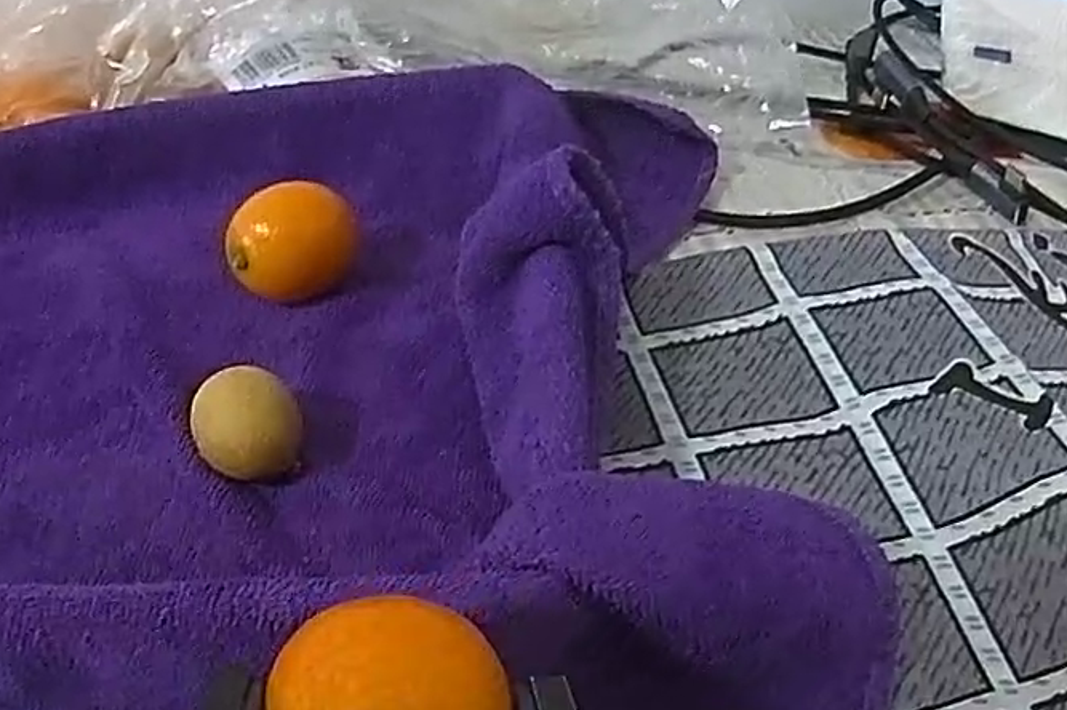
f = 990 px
If this shot were printed on clear film and looked at from the back, would the blue-white tissue pack appear on the left or right of the yellow-brown fruit at 247,422?
Answer:
left
If you're looking at the yellow-brown fruit at 247,422 in the image and want to look at the blue-white tissue pack next, which way do you shift your gaze, left or right?
Answer:
right
